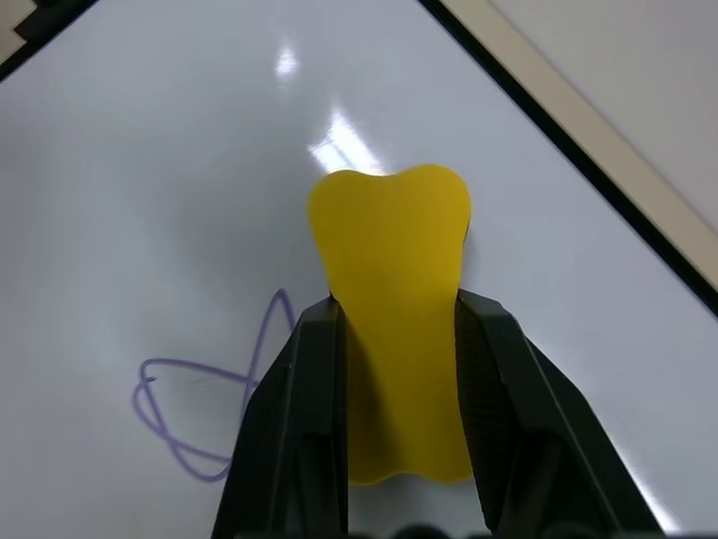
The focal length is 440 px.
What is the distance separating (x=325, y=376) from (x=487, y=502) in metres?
0.036

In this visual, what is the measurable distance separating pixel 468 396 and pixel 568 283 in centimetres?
4.7

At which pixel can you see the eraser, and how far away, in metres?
(393, 327), 0.093 metres

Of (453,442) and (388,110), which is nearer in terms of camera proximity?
(453,442)

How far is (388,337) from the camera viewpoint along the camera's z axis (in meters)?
0.093

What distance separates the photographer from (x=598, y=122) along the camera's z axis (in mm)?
120

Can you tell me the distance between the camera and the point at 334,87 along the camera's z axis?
0.124 meters

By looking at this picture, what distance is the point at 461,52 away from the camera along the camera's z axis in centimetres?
12.1

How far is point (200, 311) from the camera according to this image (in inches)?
4.78

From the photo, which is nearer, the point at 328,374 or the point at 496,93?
the point at 328,374

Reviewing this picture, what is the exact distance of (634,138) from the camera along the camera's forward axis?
11.9cm

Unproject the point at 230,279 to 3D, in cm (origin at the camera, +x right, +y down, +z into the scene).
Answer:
(-3.4, 0.3, 12.1)

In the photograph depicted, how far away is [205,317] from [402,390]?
0.059m

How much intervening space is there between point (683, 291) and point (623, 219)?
23mm

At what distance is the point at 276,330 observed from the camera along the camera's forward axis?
0.118 m

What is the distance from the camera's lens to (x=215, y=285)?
121 mm

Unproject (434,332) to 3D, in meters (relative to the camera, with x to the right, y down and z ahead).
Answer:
(0.017, 0.013, 0.093)
